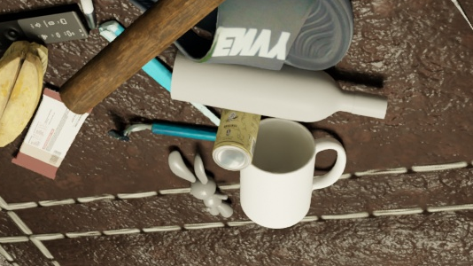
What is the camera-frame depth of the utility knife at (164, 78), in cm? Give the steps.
Opposite edges: (105, 21), (218, 125)
Physical span parallel to the image plane ~ 15.3 cm
Span in pixels = sqrt((218 - 105)**2 + (125 - 21)**2) = 154 px
Focal length ~ 810 px
Distance from the camera = focal length * physical span / span in pixels = 810 * 15.3 / 154 = 80.5 cm
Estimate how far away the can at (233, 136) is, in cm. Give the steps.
Opposite edges: (241, 111), (229, 170)
Physical span parallel to the image plane ~ 5.8 cm
Span in pixels = sqrt((241 - 229)**2 + (170 - 111)**2) = 60 px
Distance from the camera = focal length * physical span / span in pixels = 810 * 5.8 / 60 = 78.3 cm
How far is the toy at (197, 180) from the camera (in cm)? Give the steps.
Opposite edges: (173, 150), (230, 217)
Physical span parallel to the image plane ~ 9.8 cm
Span in pixels = sqrt((230 - 173)**2 + (217 - 150)**2) = 88 px
Distance from the camera = focal length * physical span / span in pixels = 810 * 9.8 / 88 = 90.2 cm
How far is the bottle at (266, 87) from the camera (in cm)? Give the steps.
Opposite edges: (171, 77), (386, 107)
Physical span parallel to the image plane ~ 20.3 cm
Span in pixels = sqrt((386 - 171)**2 + (107 - 77)**2) = 217 px
Distance from the camera = focal length * physical span / span in pixels = 810 * 20.3 / 217 = 75.8 cm
